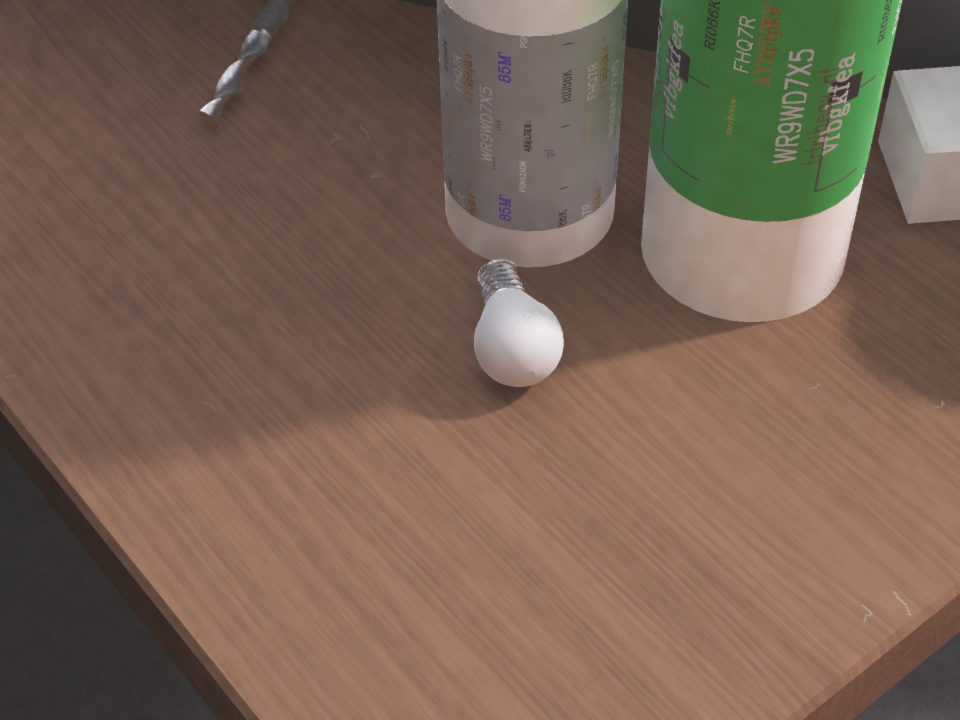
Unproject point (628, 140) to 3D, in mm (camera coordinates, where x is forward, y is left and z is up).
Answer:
(531, -47, 69)

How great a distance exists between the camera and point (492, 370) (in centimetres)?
45.5

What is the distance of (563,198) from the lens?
1.566 ft

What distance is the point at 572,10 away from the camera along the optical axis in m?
0.428

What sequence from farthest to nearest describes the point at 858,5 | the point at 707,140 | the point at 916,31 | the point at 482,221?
the point at 916,31
the point at 482,221
the point at 707,140
the point at 858,5

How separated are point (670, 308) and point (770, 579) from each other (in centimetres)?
9.4

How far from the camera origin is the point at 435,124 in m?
0.538

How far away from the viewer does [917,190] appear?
494mm

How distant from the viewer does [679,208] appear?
1.515ft

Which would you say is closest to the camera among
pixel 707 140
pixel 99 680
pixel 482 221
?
pixel 707 140

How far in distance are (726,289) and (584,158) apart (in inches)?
2.12

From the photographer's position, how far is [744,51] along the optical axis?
0.410m

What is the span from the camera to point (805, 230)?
0.456 m

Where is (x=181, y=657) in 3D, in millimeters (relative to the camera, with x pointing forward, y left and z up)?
(432, 76, -76)

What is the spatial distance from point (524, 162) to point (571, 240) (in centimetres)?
3.6

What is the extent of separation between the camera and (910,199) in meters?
0.500

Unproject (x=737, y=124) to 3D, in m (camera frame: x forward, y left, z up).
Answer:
(0.428, -0.065, 0.059)

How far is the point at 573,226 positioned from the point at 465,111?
0.050 m

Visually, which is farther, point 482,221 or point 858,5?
point 482,221

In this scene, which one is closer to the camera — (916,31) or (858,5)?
(858,5)

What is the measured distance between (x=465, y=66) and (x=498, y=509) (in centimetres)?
11.7

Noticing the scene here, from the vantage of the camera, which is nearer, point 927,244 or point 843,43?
point 843,43

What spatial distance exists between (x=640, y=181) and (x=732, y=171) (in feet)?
0.267
